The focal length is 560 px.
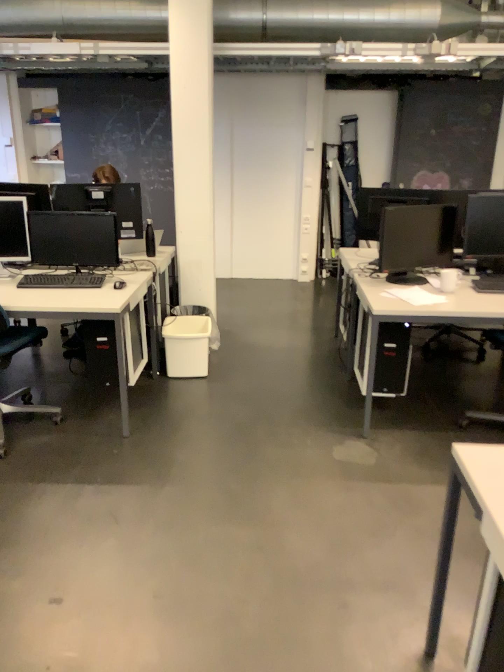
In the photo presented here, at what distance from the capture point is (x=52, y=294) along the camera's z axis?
9.50 feet

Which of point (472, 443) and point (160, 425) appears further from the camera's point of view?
point (160, 425)

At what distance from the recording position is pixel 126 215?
3.68 meters

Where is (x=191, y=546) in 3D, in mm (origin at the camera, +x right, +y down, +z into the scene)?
(-233, 856, 2188)

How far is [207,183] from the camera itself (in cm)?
412

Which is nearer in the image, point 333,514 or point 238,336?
point 333,514

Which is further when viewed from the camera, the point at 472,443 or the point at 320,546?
the point at 320,546

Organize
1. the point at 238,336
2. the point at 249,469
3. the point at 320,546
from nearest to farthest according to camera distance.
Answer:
the point at 320,546
the point at 249,469
the point at 238,336

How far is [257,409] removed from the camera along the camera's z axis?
3.30 metres

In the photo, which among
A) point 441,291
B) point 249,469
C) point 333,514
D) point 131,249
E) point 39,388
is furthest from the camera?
point 131,249

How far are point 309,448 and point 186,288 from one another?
1867 mm

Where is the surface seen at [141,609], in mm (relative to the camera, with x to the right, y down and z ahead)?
(-371, 952, 1888)

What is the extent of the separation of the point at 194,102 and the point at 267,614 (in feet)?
10.8

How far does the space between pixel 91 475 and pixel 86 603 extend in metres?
0.80

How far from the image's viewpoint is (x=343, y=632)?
1.80 meters

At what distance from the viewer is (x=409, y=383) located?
3621mm

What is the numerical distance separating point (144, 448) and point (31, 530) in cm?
73

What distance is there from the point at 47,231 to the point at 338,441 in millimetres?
2048

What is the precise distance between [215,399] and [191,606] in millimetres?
1621

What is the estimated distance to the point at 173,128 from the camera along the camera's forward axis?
395cm

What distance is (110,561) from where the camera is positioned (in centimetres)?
210

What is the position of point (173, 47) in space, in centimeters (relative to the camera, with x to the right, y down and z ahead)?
(-53, -192, 379)

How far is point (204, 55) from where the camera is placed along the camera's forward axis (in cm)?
390
